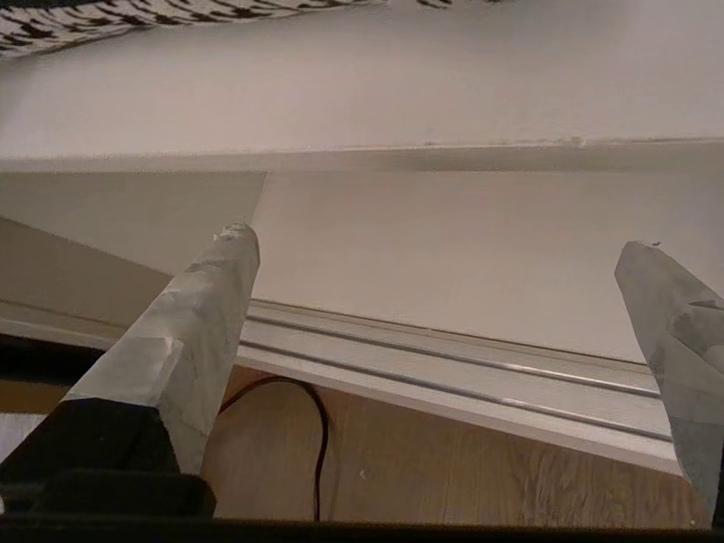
**Question:** I want to know how far pixel x=479, y=460 is from the camera. Answer in millimetres. Just the number.
**Answer:** 615

**Question:** What's the spatial distance between pixel x=595, y=36 and pixel x=532, y=378, in millimetres? Just the number.
**Answer:** 480

**Question:** Does pixel x=10, y=190 sit beyond the 1000 millimeters mark from the camera? (yes/no)
**Answer:** no

**Question:** Which of pixel x=595, y=36 and pixel x=533, y=474 is at the greater distance from the camera?
**Answer:** pixel x=533, y=474

